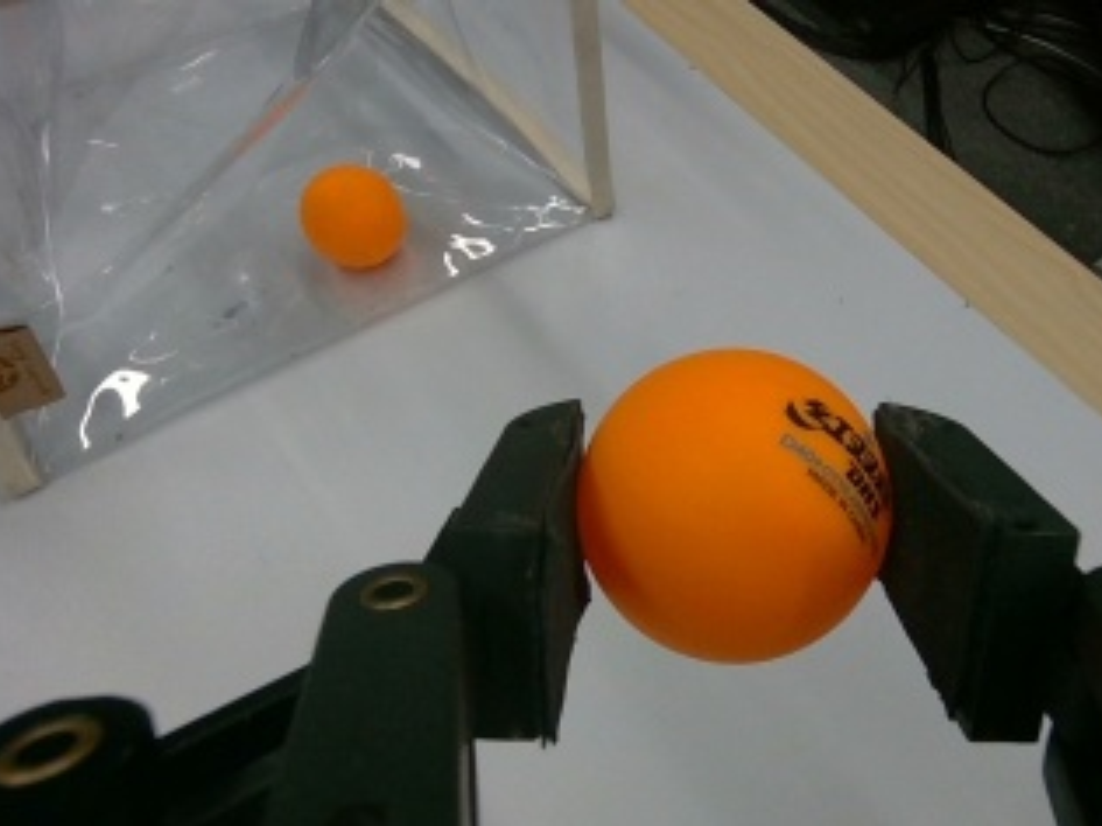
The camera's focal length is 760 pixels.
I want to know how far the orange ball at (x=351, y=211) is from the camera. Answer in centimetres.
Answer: 29
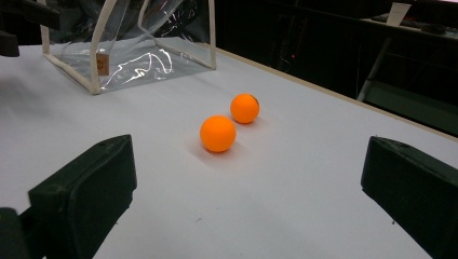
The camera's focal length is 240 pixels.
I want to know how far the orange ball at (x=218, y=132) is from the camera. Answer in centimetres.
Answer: 25
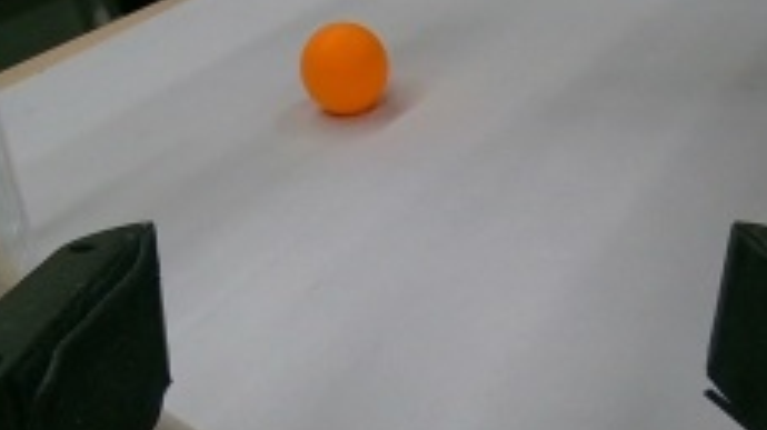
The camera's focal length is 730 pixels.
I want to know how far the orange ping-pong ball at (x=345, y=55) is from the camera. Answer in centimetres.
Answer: 31
